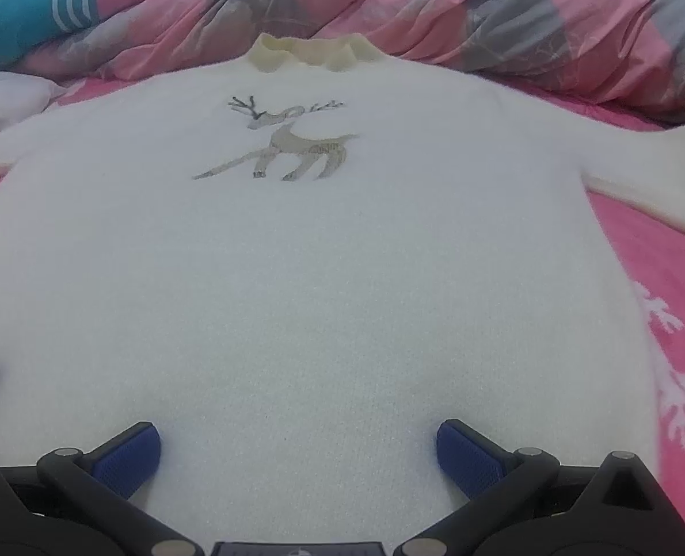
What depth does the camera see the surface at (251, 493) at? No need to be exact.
approximately 123 millimeters
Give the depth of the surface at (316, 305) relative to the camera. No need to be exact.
approximately 181 millimeters
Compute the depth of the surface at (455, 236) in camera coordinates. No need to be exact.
approximately 215 millimeters
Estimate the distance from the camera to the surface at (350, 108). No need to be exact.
approximately 363 millimeters
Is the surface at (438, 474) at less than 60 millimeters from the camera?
no
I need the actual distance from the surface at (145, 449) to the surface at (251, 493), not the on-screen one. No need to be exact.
approximately 37 millimeters
